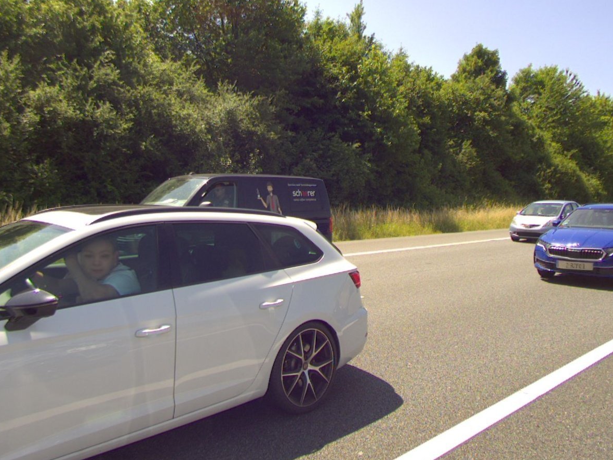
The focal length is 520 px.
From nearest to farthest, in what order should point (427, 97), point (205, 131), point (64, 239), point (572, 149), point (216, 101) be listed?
point (64, 239) < point (205, 131) < point (216, 101) < point (427, 97) < point (572, 149)

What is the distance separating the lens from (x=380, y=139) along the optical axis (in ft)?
97.7

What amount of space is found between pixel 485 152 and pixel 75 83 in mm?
31544

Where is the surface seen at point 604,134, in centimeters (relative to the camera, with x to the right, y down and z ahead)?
(3253, -1006, 5822)

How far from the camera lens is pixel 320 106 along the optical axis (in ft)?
91.6

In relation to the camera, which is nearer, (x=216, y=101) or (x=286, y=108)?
(x=216, y=101)

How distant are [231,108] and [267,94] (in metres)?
5.01

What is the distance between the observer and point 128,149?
17409 millimetres

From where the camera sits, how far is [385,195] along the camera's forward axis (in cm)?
2996

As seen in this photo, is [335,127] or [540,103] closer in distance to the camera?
[335,127]

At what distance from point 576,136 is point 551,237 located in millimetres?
49145

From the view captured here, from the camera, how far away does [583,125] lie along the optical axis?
5643 cm

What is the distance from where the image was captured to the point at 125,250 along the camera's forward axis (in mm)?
3080

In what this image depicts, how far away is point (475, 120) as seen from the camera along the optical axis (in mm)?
40428

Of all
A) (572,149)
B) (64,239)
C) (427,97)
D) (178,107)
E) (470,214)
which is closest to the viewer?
(64,239)

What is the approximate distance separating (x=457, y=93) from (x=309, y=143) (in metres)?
20.4

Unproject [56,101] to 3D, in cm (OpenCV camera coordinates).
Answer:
(-792, -390, 1567)

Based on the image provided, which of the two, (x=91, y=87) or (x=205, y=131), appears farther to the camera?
(x=205, y=131)

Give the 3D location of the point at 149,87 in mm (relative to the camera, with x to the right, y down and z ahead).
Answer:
(-5418, -4727, 17260)

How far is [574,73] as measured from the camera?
56280 mm

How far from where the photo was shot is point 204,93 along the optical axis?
20281 mm

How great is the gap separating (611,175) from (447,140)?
2590cm

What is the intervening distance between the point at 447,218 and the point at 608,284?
605 inches
